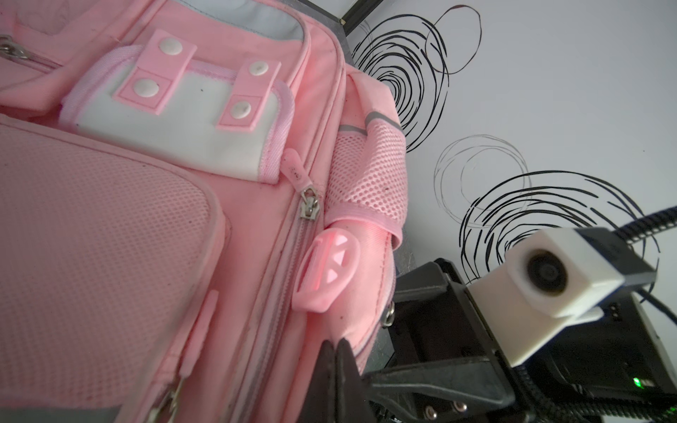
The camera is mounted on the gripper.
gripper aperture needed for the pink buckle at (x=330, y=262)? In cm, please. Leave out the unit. 2.5
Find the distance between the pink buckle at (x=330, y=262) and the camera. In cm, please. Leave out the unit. 10.8
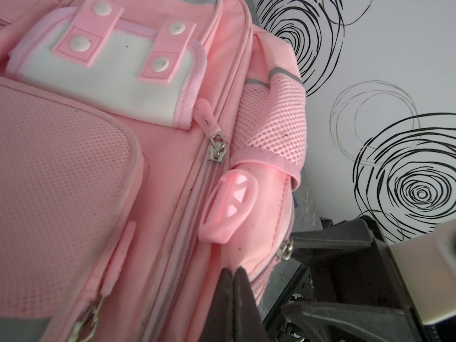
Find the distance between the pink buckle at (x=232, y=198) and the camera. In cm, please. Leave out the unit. 10.0
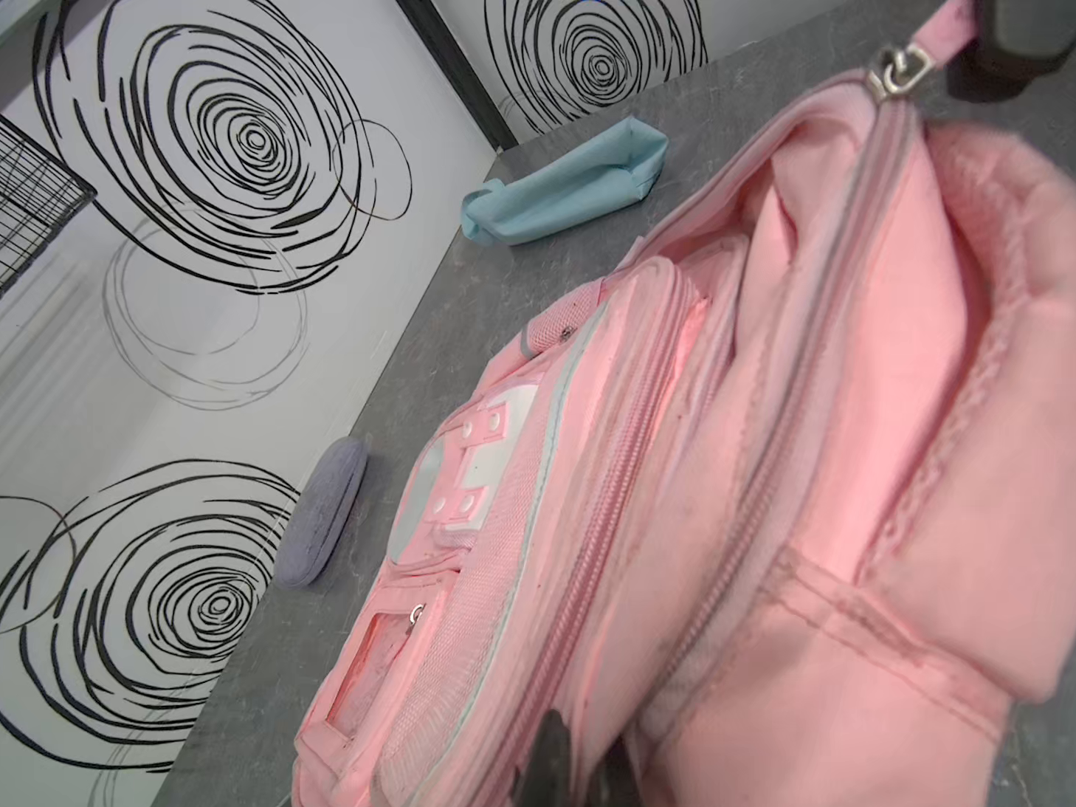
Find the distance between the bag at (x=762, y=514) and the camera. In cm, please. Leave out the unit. 8.4
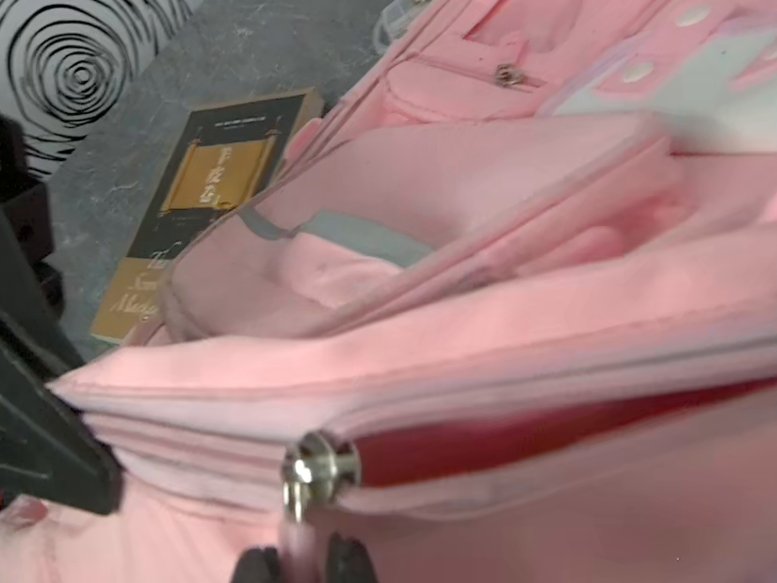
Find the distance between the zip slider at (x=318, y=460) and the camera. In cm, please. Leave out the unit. 8.5
